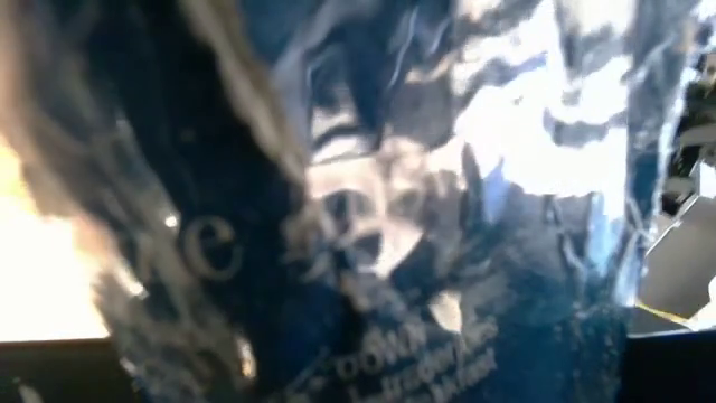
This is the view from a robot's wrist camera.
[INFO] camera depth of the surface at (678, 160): 341 millimetres
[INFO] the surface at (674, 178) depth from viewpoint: 348 millimetres
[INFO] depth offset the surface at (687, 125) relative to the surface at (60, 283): 43 millimetres
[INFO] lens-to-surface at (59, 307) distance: 267 millimetres
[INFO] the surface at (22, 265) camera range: 234 millimetres
